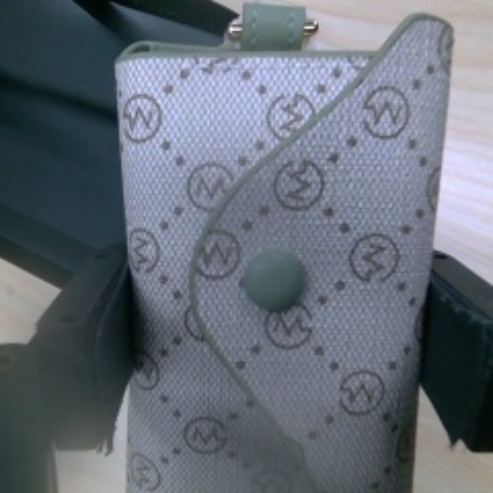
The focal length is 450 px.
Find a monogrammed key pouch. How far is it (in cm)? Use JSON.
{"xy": [284, 255], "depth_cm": 7.4}
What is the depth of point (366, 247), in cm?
7.3
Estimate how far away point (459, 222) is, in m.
0.200
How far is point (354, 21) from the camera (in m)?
0.211
